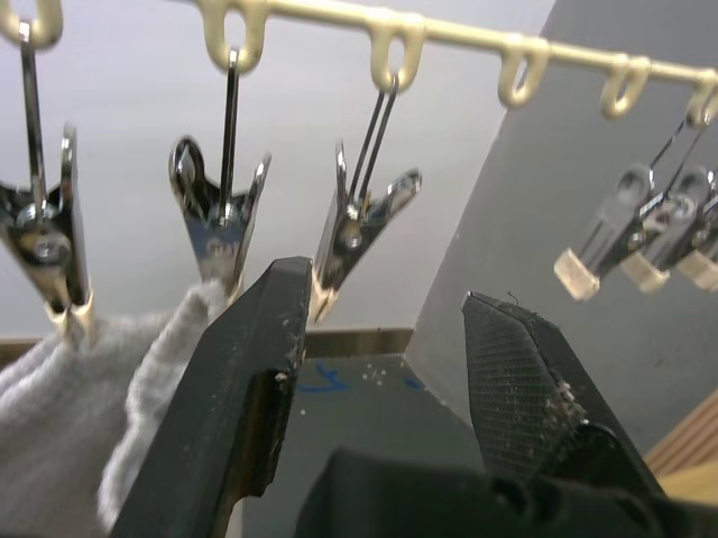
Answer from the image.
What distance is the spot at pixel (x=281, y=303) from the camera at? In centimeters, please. ~7.7 cm
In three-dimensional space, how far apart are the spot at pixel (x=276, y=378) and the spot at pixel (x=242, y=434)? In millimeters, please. ~9 mm
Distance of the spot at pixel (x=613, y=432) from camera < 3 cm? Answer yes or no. no
